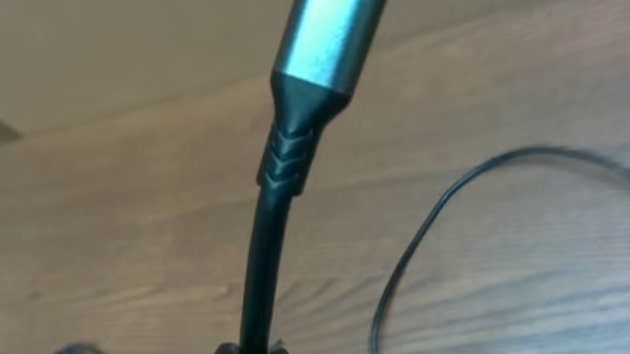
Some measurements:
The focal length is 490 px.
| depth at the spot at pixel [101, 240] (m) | 0.534 |
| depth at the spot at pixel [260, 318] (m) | 0.085 |
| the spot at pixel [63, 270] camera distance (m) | 0.533 |
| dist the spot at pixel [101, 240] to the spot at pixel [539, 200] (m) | 0.442 |
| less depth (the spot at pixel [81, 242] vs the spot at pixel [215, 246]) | spot at pixel [215, 246] |
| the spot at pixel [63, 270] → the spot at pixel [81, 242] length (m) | 0.038 |
